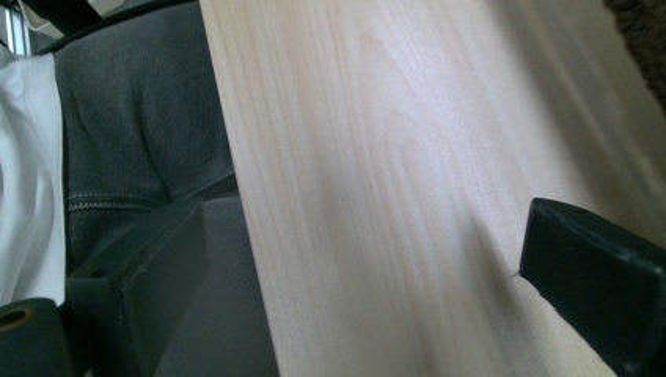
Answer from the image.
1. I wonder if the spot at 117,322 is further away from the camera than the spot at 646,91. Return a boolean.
False
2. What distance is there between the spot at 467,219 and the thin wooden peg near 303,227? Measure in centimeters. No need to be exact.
This photo doesn't show any thin wooden peg.
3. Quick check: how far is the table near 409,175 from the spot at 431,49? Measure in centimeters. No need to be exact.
distance from the table near 409,175 to the spot at 431,49 is roughly 5cm
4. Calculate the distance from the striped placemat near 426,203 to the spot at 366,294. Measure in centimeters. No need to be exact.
I can't see the striped placemat here.
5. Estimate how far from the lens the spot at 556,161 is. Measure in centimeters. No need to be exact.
From where the picture was taken, the spot at 556,161 is about 12cm away.
